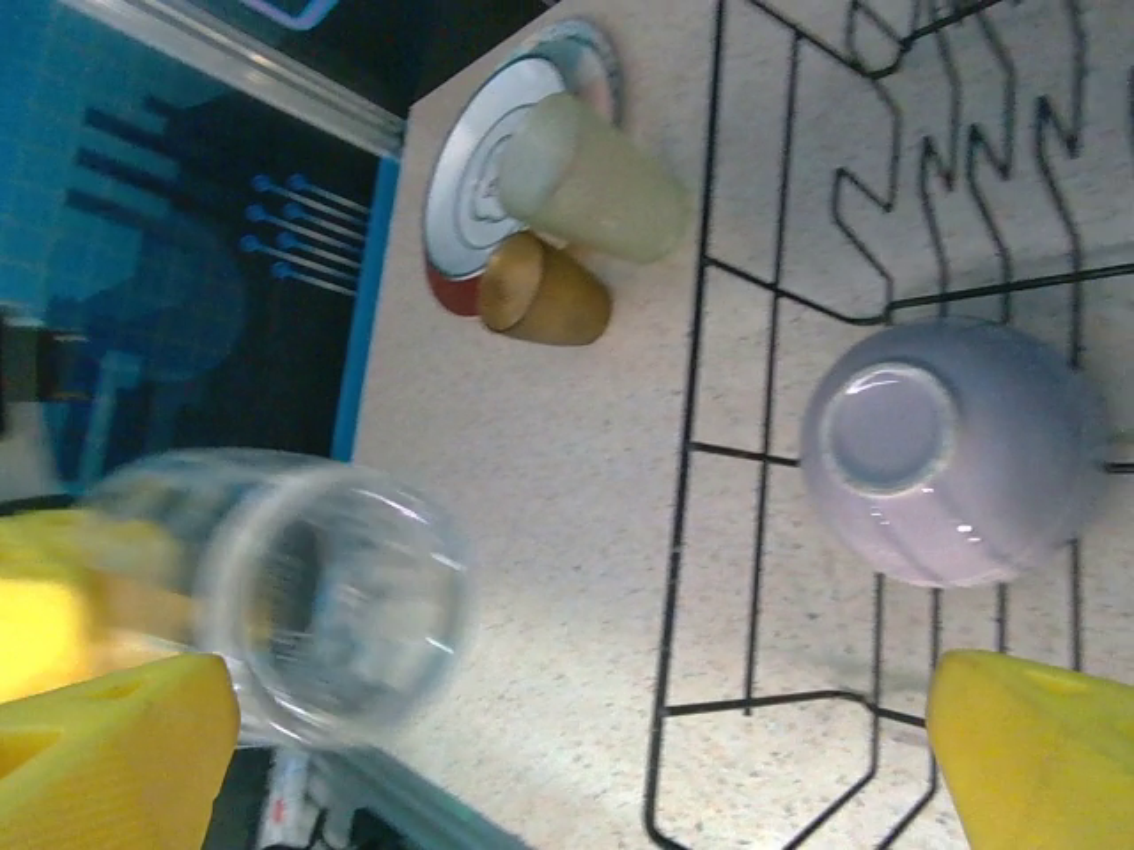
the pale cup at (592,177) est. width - 7.6 cm.
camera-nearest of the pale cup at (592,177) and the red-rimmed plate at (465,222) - The pale cup.
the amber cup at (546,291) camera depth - 45.7 cm.
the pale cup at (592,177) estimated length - 13.0 cm.
